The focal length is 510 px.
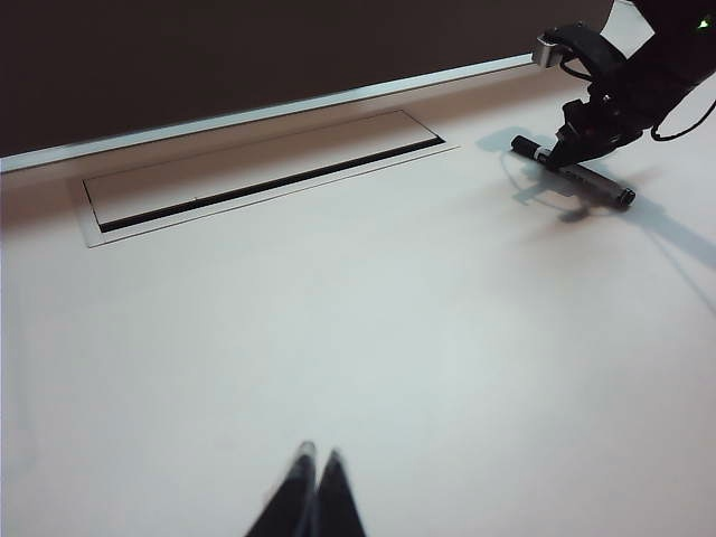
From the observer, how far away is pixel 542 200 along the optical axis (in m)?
0.51

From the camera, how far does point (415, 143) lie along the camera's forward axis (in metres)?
0.59

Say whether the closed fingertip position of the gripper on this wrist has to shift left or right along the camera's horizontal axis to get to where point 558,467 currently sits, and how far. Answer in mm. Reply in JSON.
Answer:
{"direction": "right", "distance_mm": 122}

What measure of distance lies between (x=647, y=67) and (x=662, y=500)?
33.7 cm

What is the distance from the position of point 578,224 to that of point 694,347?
0.15 metres

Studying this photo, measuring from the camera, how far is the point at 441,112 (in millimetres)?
655

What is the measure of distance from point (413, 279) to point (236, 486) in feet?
0.68

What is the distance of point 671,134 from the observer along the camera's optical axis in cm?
64.0

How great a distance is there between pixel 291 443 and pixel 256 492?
0.03 meters

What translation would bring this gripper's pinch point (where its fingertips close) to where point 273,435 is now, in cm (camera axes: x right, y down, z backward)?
(-4.8, 6.3, -21.3)

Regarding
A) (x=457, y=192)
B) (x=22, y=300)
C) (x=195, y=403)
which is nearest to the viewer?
(x=195, y=403)

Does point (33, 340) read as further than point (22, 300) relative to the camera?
No

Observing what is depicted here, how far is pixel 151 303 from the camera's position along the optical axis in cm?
38.3

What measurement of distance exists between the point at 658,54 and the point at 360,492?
0.41 m

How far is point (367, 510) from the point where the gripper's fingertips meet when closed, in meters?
0.21

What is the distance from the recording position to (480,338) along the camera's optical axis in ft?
1.23

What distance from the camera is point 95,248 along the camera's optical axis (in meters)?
0.43

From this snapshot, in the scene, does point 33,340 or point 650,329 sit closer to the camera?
point 33,340

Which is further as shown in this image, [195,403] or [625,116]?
[625,116]

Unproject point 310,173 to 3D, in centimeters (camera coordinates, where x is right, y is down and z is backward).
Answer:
(-6.0, -10.0, -52.9)

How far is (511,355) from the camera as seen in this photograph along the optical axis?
0.36 meters

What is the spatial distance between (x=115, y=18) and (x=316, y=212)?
0.794 feet

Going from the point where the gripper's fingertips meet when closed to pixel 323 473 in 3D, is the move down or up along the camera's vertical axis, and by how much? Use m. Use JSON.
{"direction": "down", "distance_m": 0.079}

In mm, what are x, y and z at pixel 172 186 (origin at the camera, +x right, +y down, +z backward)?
(-190, -82, -498)

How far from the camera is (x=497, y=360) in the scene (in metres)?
0.36

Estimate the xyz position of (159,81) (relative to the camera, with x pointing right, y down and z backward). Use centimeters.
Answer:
(-20.6, -18.7, -50.6)

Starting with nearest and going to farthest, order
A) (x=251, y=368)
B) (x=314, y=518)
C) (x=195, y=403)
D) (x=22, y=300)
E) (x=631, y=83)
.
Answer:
(x=314, y=518)
(x=195, y=403)
(x=251, y=368)
(x=22, y=300)
(x=631, y=83)
